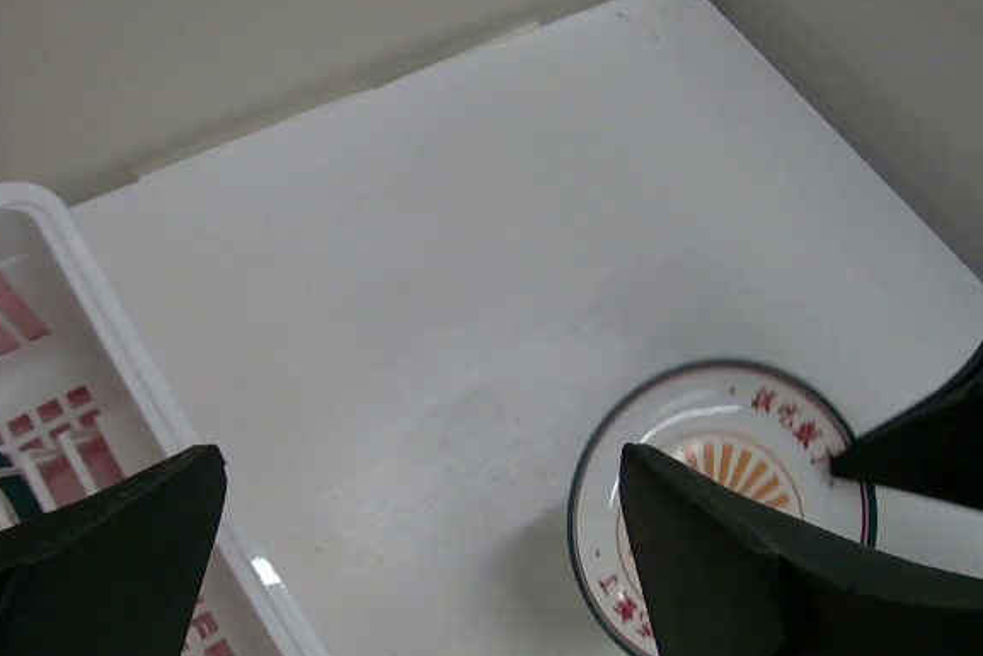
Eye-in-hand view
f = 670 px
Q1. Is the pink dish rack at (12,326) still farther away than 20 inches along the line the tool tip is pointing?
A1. no

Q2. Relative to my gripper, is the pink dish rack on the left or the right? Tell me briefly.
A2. Should be left.

